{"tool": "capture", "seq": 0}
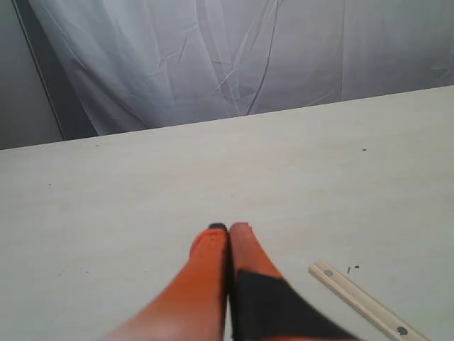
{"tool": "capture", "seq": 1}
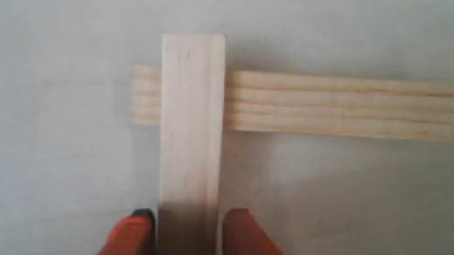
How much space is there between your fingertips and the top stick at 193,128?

Roughly 1.3 inches

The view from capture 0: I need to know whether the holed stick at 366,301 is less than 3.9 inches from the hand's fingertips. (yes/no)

No

